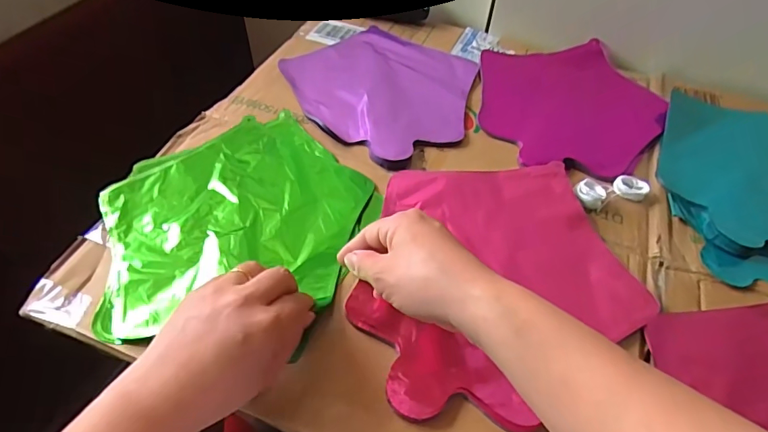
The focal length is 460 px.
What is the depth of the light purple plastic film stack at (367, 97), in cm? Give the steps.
Opposite edges: (278, 62), (465, 129)
True size ≈ 23.8 cm
Apparent size = √((465 − 278)² + (129 − 62)²) = 199 px
Depth = focal length × true size / apparent size = 460 × 23.8 / 199 = 55.0 cm
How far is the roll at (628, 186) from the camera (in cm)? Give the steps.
Opposite edges: (613, 181), (648, 195)
True size ≈ 3.7 cm
Apparent size = √((648 − 613)² + (195 − 181)²) = 38 px
Depth = focal length × true size / apparent size = 460 × 3.7 / 38 = 44.8 cm
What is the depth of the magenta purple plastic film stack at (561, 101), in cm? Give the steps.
Opposite edges: (479, 111), (667, 109)
True size ≈ 22.5 cm
Apparent size = √((667 − 479)² + (111 − 109)²) = 188 px
Depth = focal length × true size / apparent size = 460 × 22.5 / 188 = 55.1 cm
